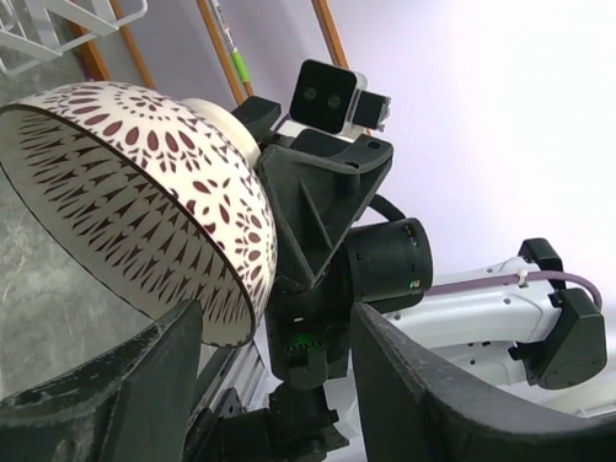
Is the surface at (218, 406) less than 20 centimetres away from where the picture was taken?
no
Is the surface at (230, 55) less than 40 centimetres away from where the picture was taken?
no
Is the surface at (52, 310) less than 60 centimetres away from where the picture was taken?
yes
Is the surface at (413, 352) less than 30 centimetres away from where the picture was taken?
yes
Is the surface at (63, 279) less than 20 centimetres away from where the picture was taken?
no
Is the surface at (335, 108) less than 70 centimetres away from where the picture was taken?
yes
